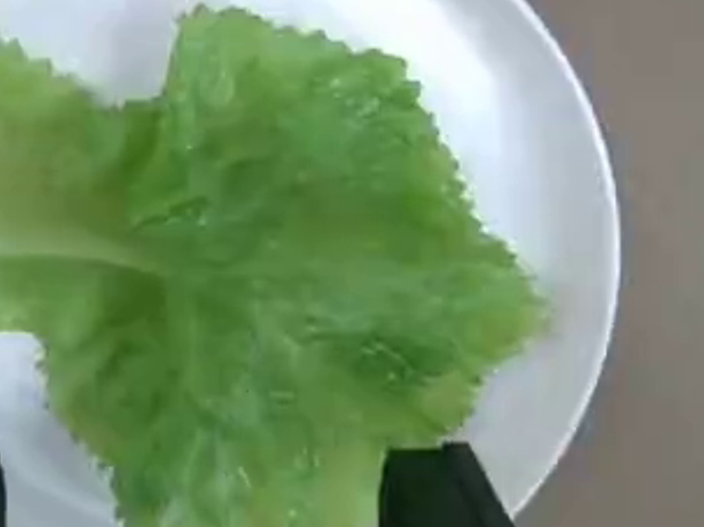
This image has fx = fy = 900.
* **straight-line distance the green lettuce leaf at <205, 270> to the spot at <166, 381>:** 2.6cm
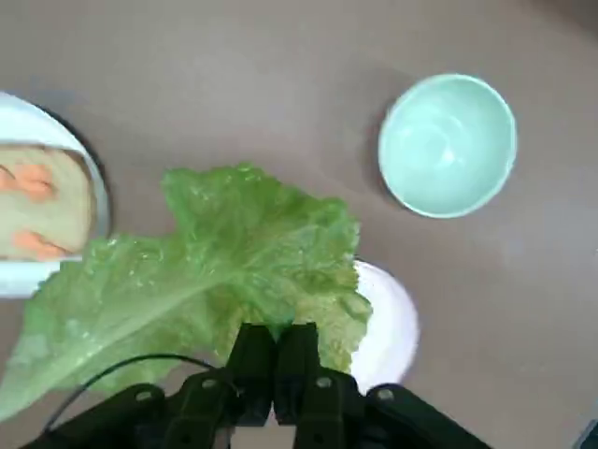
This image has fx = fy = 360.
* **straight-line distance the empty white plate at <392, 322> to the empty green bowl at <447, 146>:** 19.1cm
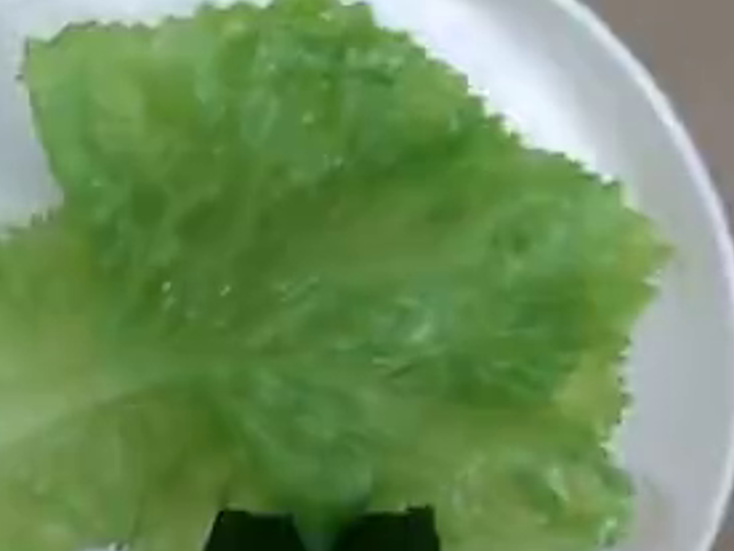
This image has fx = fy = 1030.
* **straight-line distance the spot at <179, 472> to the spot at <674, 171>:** 9.2cm
